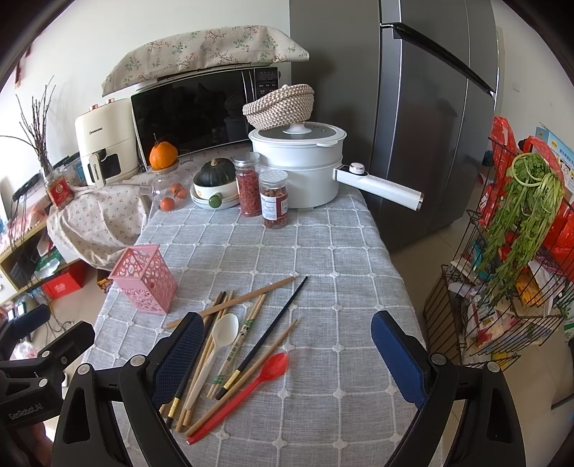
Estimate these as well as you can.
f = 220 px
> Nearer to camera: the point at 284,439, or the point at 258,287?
The point at 284,439.
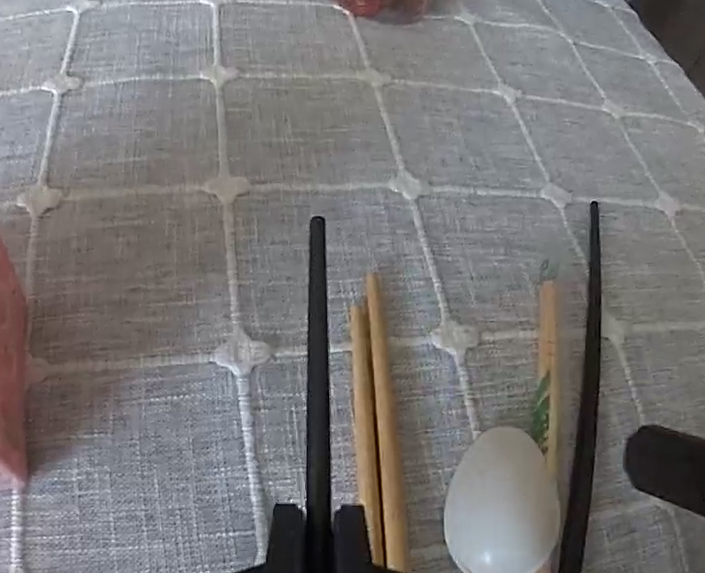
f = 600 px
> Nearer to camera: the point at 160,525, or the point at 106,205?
The point at 160,525.
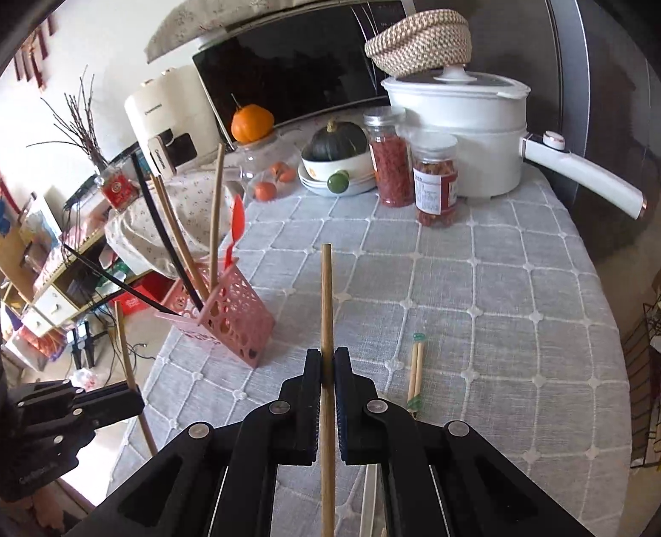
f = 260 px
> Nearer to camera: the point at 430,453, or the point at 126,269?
The point at 430,453.
